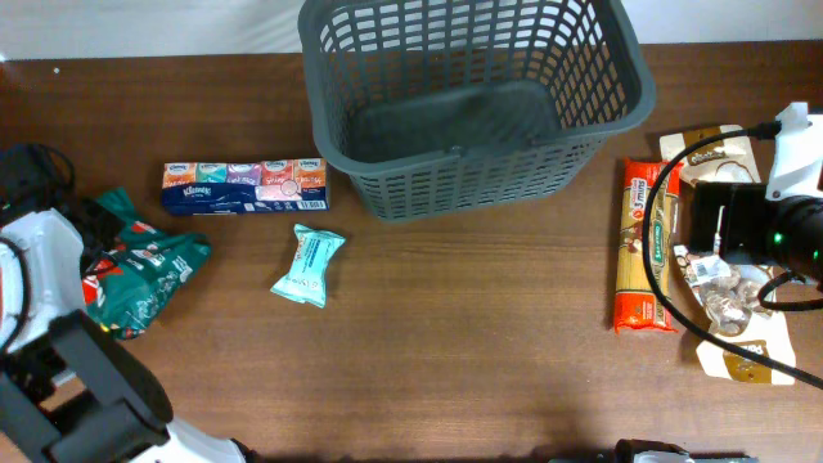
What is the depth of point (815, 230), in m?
0.404
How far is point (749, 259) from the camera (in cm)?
49.4
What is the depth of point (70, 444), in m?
0.464
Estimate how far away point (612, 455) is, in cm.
70.9
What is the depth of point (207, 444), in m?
0.633
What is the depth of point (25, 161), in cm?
65.6
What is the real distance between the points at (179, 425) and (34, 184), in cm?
31.8
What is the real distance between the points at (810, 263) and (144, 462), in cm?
55.9
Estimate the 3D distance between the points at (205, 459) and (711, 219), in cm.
53.9
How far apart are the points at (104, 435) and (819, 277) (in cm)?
53.1
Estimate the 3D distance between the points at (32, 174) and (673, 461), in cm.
78.2
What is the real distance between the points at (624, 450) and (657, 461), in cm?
6.1
